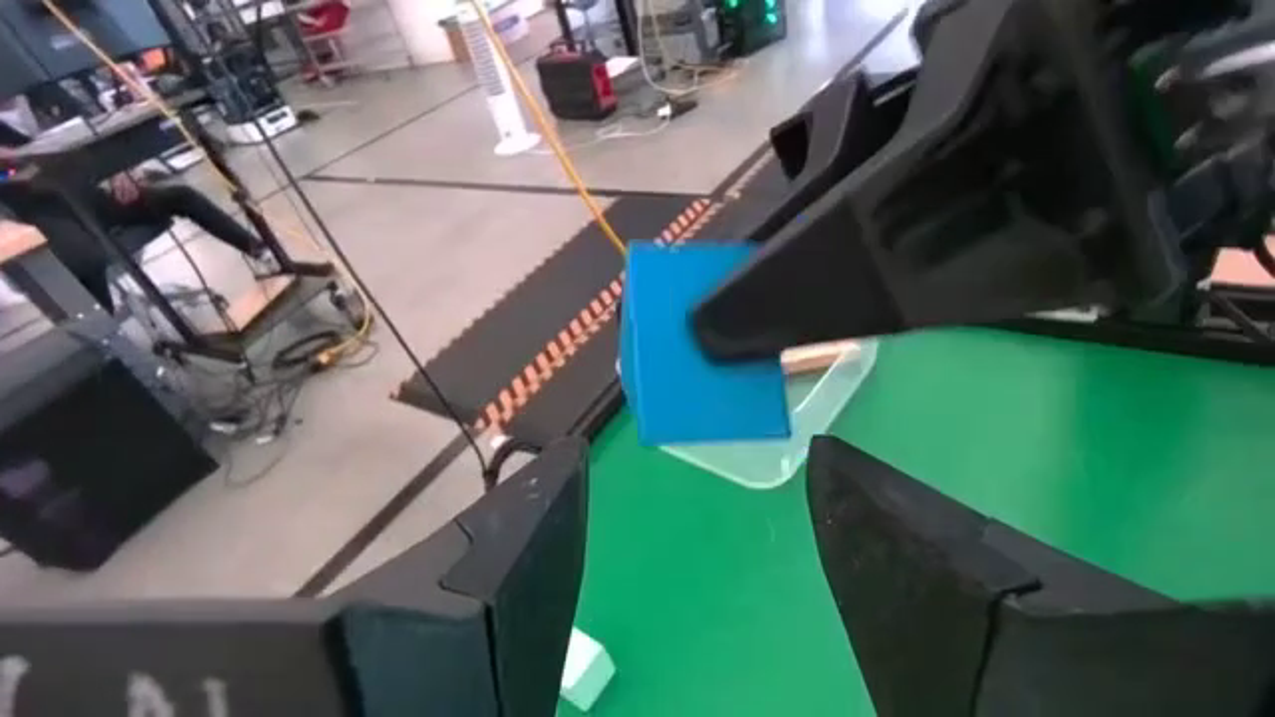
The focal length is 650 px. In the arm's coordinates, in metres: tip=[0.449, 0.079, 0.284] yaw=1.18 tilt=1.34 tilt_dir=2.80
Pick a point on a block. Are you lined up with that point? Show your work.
Block: pixel (688, 399)
Where the gripper would land if lowered straight down: below the image
Gap right in the image ≈ -0.001 m
Gap up in the image ≈ 0.016 m
Image right, in the arm's axes = (cos(yaw), sin(yaw)) = (cos(1.18), sin(1.18)) = (0.381, 0.925)
Image up, in the arm's axes = (-sin(yaw), cos(yaw)) = (-0.925, 0.381)
Move = gap right × image right + gap up × image up = -0.001 × (0.381, 0.925) + 0.016 × (-0.925, 0.381) = (-0.015, 0.005) m
Target = tip + move = (0.449, 0.079) + (-0.015, 0.005) = (0.434, 0.084) m
Length of the move = √((-0.015)² + 0.005²) = 0.016 m
Lined up (within 0.02 m)? 0.016 < 0.02, so yes
